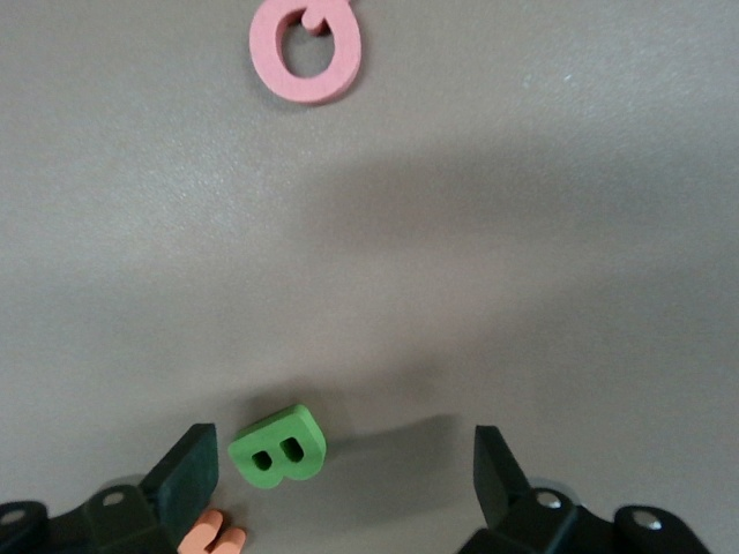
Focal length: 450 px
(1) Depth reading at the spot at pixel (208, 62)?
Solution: I'd say 0.140 m.
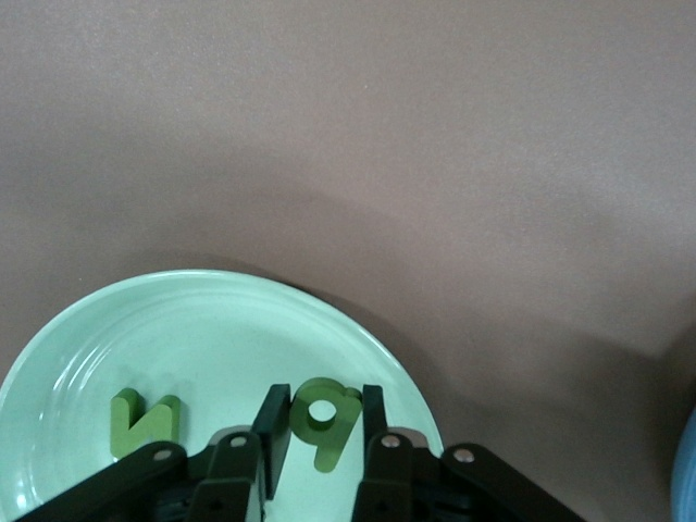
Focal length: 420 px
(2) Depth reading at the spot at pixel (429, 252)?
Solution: I'd say 0.182 m.
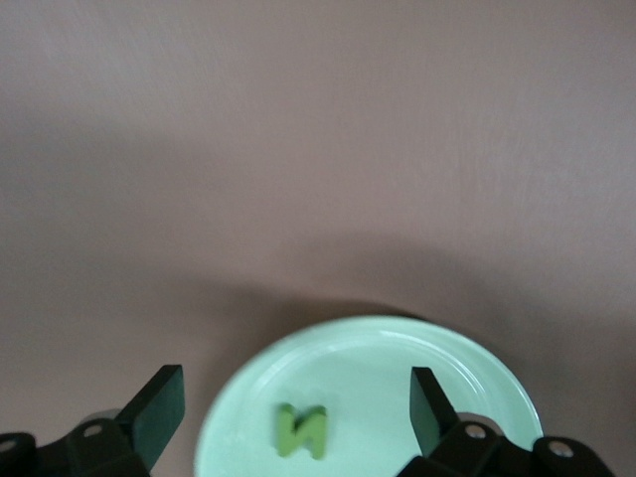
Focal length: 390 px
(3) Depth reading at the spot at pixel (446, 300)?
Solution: I'd say 0.224 m.
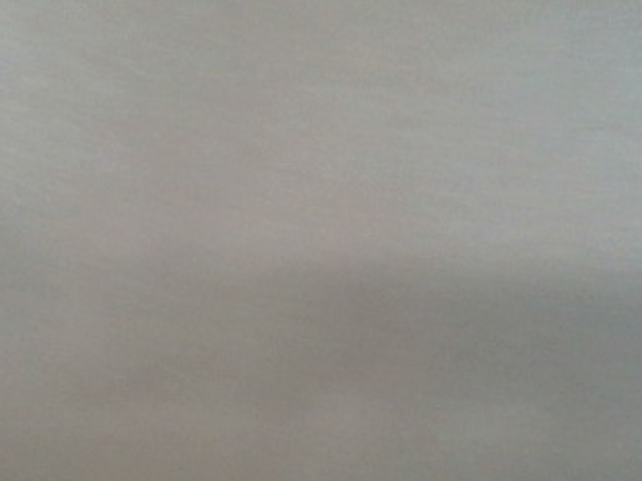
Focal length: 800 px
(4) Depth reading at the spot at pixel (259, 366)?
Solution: I'd say 0.184 m.
